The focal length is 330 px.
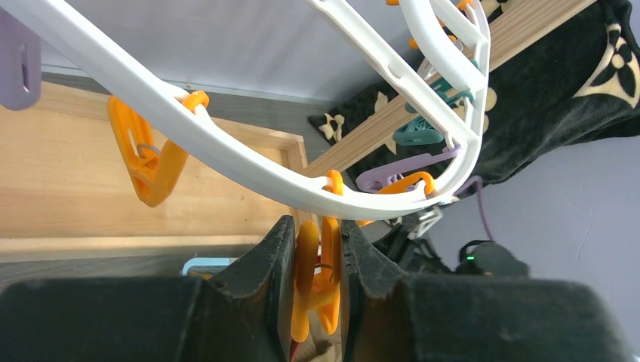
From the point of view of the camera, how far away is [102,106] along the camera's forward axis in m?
0.496

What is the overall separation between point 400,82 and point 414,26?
0.068 meters

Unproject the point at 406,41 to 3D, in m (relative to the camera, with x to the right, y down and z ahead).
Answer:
(0.209, -0.344, 0.784)

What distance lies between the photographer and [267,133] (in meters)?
0.670

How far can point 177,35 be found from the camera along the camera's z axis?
55.2cm

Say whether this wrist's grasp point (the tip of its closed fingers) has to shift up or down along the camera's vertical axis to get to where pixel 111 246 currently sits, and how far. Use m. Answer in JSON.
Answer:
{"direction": "down", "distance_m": 0.064}

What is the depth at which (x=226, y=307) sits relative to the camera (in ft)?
0.146

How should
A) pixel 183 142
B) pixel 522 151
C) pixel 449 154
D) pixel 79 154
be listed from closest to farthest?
pixel 183 142
pixel 449 154
pixel 79 154
pixel 522 151

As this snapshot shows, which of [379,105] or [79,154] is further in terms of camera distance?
[379,105]

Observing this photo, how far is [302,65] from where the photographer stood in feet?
2.458

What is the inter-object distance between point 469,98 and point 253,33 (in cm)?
48.6

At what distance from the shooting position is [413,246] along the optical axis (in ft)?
1.365

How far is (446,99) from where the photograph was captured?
24.1 cm

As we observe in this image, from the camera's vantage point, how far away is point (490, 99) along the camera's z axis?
640 mm

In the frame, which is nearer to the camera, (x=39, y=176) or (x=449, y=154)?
(x=449, y=154)

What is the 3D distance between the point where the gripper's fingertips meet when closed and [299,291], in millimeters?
32

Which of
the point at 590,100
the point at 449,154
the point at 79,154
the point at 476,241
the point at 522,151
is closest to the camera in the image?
the point at 449,154

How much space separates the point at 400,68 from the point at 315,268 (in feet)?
0.436

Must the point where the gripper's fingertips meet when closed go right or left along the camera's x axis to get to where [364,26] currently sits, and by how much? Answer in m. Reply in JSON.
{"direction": "right", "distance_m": 0.029}

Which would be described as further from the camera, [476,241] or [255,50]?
[255,50]

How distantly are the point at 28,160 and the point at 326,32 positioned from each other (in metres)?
0.549

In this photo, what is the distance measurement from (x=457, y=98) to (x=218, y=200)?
45.7 centimetres

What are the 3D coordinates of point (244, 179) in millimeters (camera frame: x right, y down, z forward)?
(-26, -1, 114)

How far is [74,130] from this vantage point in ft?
1.592

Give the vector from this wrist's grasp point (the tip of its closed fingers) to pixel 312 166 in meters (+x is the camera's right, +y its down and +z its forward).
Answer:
(-0.012, -0.050, 0.483)

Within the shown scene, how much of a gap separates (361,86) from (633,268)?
73.4 centimetres

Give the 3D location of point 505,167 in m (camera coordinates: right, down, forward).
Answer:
(0.399, -0.035, 0.696)
